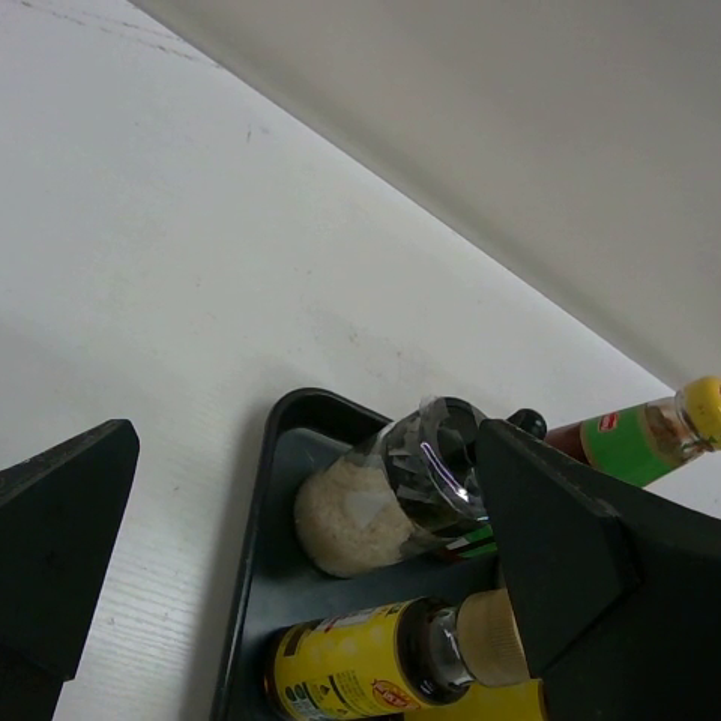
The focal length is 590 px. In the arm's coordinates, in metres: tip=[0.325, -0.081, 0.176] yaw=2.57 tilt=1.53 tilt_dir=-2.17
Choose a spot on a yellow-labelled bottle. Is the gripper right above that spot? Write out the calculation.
Yellow-labelled bottle: at (356, 669)
Spot straight below the gripper: (105, 587)
Offset right in the picture ~ 0.078 m
Offset up in the picture ~ -0.037 m
Picture right, in the arm's axes = (cos(yaw), sin(yaw)) = (cos(2.57), sin(2.57)) = (-0.841, 0.541)
Picture up, in the arm's axes = (-sin(yaw), cos(yaw)) = (-0.541, -0.841)
Move = offset right * picture right + offset up * picture up = 0.078 * (-0.841, 0.541) + (-0.037) * (-0.541, -0.841) = (-0.046, 0.073) m
Goal = tip + move = (0.325, -0.081) + (-0.046, 0.073) = (0.279, -0.008) m
Length of the move = sqrt((-0.046)**2 + 0.073**2) = 0.086 m
Lined up (within 0.02 m)? 0.086 >= 0.02, so no
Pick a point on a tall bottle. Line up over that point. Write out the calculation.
Tall bottle: at (649, 436)
Spot straight below the gripper: (105, 587)
Offset right in the picture ~ 0.187 m
Offset up in the picture ~ 0.059 m
Picture right, in the arm's axes = (cos(yaw), sin(yaw)) = (cos(2.57), sin(2.57)) = (-0.841, 0.541)
Picture up, in the arm's axes = (-sin(yaw), cos(yaw)) = (-0.541, -0.841)
Move = offset right * picture right + offset up * picture up = 0.187 * (-0.841, 0.541) + 0.059 * (-0.541, -0.841) = (-0.189, 0.052) m
Goal = tip + move = (0.325, -0.081) + (-0.189, 0.052) = (0.136, -0.029) m
Length of the move = sqrt((-0.189)**2 + 0.052**2) = 0.196 m
Lined up before moving (within 0.02 m)? 0.196 >= 0.02, so no
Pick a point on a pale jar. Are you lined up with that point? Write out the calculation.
Pale jar: at (356, 511)
Spot straight below the gripper: (105, 587)
Offset right in the picture ~ 0.094 m
Offset up in the picture ~ 0.037 m
Picture right, in the arm's axes = (cos(yaw), sin(yaw)) = (cos(2.57), sin(2.57)) = (-0.841, 0.541)
Picture up, in the arm's axes = (-sin(yaw), cos(yaw)) = (-0.541, -0.841)
Move = offset right * picture right + offset up * picture up = 0.094 * (-0.841, 0.541) + 0.037 * (-0.541, -0.841) = (-0.099, 0.020) m
Goal = tip + move = (0.325, -0.081) + (-0.099, 0.020) = (0.226, -0.061) m
Length of the move = sqrt((-0.099)**2 + 0.020**2) = 0.101 m
Lined up (within 0.02 m)? 0.101 >= 0.02, so no
